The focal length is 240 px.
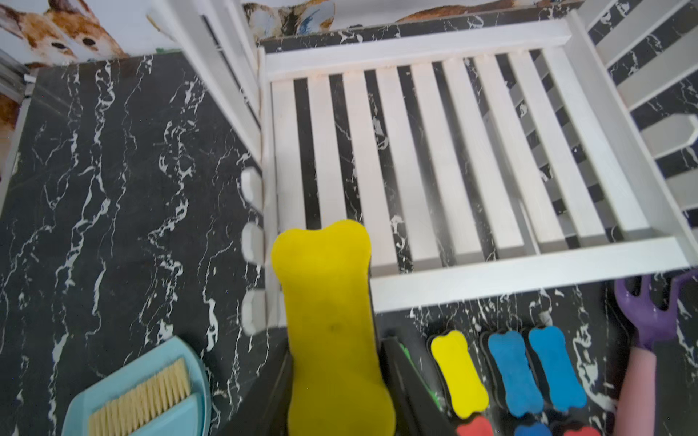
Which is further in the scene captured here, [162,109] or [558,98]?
[162,109]

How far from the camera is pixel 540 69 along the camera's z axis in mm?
221

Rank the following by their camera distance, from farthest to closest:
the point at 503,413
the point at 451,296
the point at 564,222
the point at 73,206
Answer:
the point at 73,206 → the point at 503,413 → the point at 564,222 → the point at 451,296

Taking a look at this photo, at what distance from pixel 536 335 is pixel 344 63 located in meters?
0.32

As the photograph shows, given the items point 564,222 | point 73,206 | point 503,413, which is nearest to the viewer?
point 564,222

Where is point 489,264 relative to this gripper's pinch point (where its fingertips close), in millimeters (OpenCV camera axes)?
(98, -18, 66)

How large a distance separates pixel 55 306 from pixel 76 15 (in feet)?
1.29

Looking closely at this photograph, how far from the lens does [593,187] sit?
19.6cm

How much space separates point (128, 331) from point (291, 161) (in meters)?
0.28

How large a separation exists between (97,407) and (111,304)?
3.89 inches

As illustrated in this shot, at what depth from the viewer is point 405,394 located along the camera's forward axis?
0.06 meters

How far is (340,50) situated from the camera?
0.702 ft

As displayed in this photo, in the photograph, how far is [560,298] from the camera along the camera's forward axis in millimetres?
286

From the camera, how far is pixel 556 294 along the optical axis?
287 millimetres

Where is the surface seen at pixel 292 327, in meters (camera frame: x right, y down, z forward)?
(-0.017, 0.037, 0.084)

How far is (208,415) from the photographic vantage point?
0.25 meters

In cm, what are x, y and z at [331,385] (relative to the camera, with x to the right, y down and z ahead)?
(-0.3, 5.2, 7.8)

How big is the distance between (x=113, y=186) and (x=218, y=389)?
0.943 feet

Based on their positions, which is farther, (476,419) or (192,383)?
(192,383)

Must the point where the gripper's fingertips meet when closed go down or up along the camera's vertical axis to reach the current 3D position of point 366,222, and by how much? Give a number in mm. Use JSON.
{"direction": "up", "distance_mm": 44}

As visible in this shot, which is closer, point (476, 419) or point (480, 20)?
point (476, 419)

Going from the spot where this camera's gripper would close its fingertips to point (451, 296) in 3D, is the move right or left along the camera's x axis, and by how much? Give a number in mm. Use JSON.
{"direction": "right", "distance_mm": 69}

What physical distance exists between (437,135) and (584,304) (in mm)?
274

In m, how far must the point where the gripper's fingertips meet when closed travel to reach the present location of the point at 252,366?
0.23

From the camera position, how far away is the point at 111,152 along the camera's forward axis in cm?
35.0

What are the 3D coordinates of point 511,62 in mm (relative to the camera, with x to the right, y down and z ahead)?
(151, -125, 216)

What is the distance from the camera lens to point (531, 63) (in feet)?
0.71
